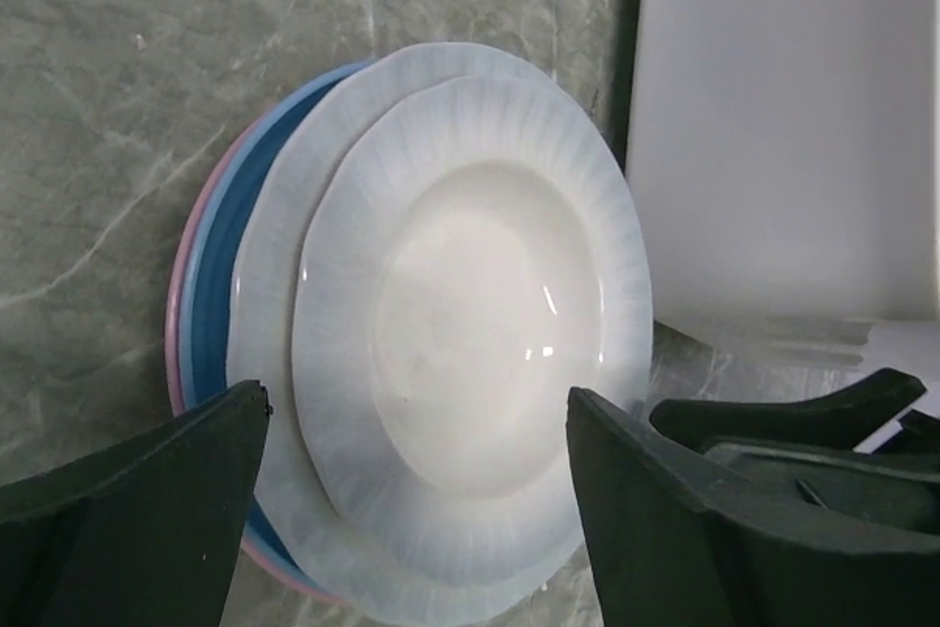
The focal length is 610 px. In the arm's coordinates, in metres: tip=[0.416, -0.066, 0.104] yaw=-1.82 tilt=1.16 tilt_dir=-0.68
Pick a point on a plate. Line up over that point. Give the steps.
Plate: pixel (520, 190)
Going straight down, the gripper lands at: (332, 395)
Gap right in the image: about 0.077 m
Gap up in the image: about 0.077 m
Image right, in the arm's axes = (cos(yaw), sin(yaw)) = (cos(-1.82), sin(-1.82)) = (-0.247, -0.969)
Image up, in the arm's axes = (-sin(yaw), cos(yaw)) = (0.969, -0.247)
Move = gap right * image right + gap up * image up = 0.077 * (-0.247, -0.969) + 0.077 * (0.969, -0.247) = (0.056, -0.094) m
New position = tip + move = (0.416, -0.066) + (0.056, -0.094) = (0.472, -0.160) m
Distance to move = sqrt(0.056^2 + (-0.094)^2) = 0.109 m
Already lined up (within 0.02 m)? 0.109 >= 0.02, so no
